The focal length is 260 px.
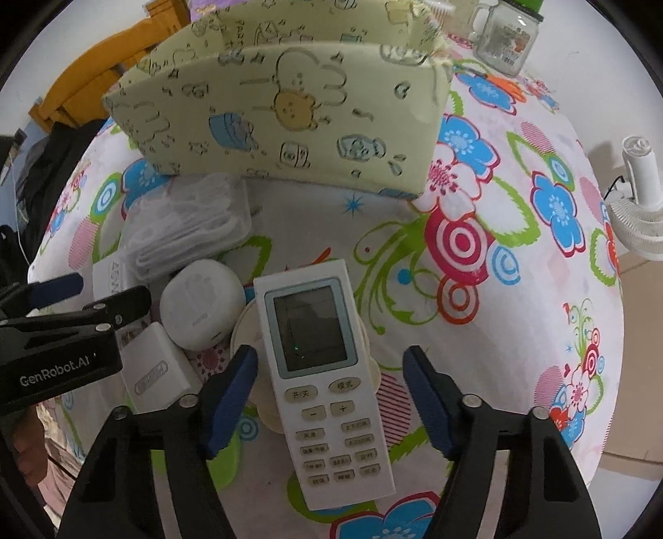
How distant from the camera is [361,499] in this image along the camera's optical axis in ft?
0.291

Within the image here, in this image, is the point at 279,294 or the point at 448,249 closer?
the point at 279,294

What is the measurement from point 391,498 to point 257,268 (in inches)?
6.51

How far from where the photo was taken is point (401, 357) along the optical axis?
133mm

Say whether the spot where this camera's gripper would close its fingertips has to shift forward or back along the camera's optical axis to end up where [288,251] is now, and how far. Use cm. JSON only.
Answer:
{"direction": "forward", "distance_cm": 2.1}

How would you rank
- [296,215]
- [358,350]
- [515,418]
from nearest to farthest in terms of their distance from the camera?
[515,418] → [358,350] → [296,215]

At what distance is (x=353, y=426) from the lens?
0.323 ft

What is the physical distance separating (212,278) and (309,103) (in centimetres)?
10.1

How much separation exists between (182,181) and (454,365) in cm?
23.2

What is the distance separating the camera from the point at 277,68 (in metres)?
0.072

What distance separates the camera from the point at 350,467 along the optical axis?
0.093 metres

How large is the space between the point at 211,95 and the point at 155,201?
0.283ft

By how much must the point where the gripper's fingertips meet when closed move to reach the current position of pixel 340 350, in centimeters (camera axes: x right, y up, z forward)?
(0.4, 0.8, -2.2)

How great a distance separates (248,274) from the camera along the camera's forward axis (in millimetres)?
147

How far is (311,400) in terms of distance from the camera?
102mm

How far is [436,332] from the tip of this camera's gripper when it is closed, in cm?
6.1

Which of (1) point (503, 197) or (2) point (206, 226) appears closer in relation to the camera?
(2) point (206, 226)

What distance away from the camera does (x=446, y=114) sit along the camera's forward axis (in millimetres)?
179

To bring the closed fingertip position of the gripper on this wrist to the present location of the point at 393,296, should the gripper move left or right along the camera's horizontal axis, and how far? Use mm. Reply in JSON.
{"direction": "right", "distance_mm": 35}

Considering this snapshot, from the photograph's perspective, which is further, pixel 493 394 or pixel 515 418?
pixel 493 394

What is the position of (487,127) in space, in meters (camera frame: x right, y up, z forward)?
(0.152, 0.150, 0.177)

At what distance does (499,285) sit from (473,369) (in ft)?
0.187

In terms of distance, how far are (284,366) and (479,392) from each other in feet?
0.379

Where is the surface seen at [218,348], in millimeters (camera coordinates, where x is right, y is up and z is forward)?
(-65, -38, 137)

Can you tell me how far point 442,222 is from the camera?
0.498ft

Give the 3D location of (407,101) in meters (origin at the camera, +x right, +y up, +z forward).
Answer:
(0.031, 0.072, 0.079)

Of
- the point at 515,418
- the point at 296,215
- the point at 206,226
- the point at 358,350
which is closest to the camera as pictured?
the point at 515,418
